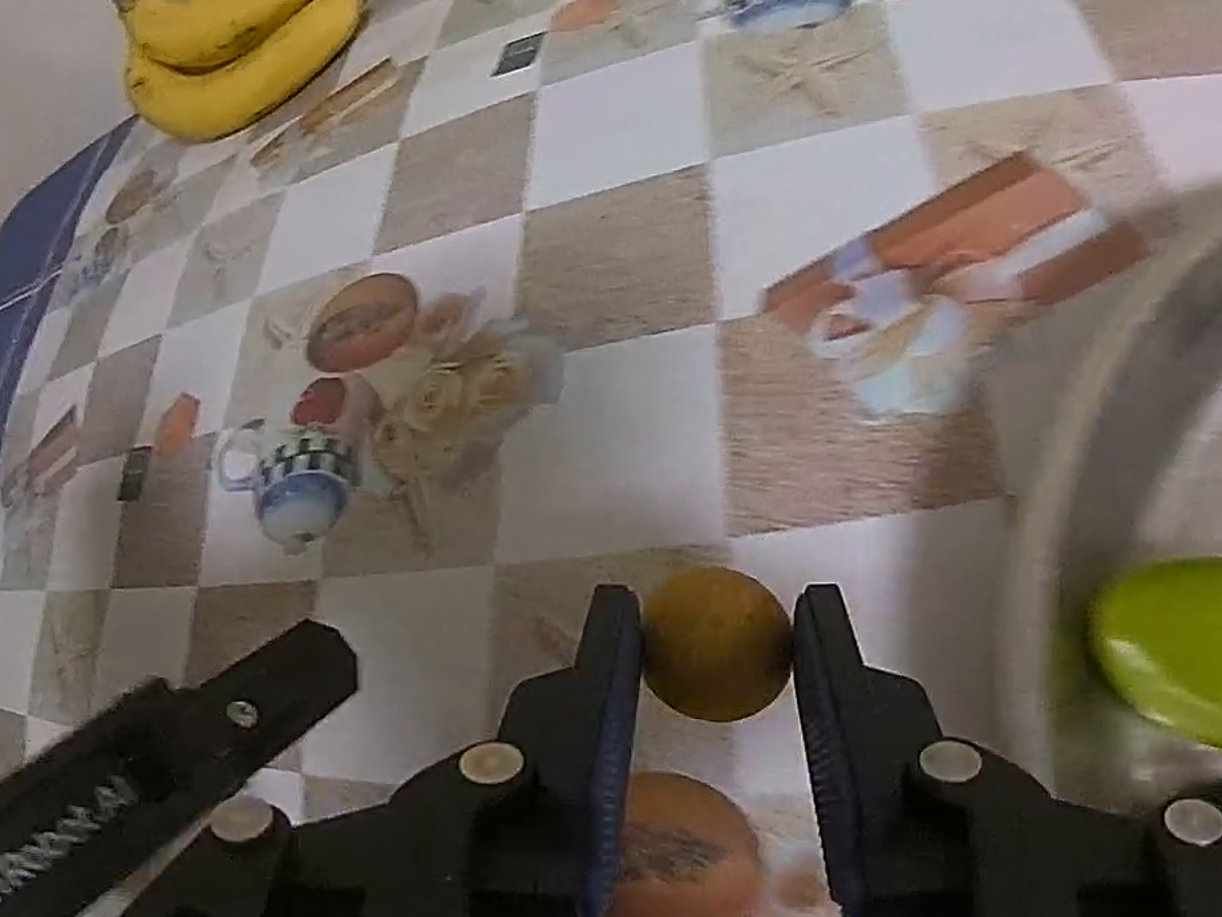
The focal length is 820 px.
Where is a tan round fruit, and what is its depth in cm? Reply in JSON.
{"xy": [713, 623], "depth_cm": 12.7}
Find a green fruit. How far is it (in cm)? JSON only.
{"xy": [1216, 647], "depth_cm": 12.3}
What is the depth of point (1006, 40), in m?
0.239
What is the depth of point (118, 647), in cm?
25.1
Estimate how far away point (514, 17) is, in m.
0.337
